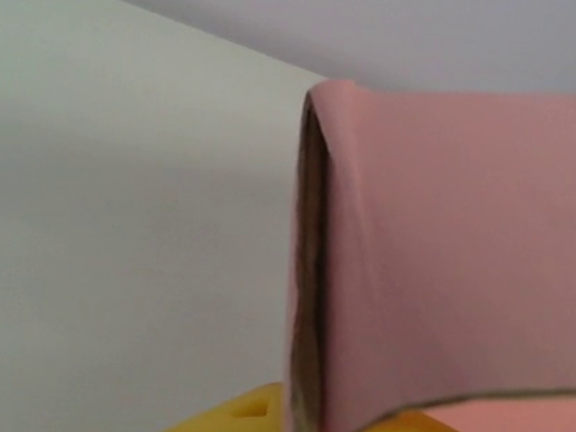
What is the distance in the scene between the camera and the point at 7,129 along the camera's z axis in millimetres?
330

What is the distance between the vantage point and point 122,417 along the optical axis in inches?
10.30

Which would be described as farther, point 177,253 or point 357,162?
point 177,253

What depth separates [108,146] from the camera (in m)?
0.359

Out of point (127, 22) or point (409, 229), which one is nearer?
point (409, 229)

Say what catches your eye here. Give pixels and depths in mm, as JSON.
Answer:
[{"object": "box", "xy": [532, 268], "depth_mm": 57}]

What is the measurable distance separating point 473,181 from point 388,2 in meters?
0.506

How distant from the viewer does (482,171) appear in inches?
2.57

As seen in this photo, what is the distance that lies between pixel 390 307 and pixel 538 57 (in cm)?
62.3

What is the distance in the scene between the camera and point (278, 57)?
564mm

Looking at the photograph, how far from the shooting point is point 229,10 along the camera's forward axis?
1.699ft

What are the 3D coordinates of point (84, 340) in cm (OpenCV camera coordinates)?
(-10.2, 6.3, 27.6)

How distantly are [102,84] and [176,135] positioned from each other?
6.3cm

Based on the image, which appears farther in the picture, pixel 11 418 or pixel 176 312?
pixel 176 312

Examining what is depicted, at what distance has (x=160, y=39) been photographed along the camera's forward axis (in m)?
0.456

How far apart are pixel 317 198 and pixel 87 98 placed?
34.3 cm

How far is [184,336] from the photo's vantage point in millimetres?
303

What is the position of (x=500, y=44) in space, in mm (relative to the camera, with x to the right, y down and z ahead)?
(229, -184, 571)
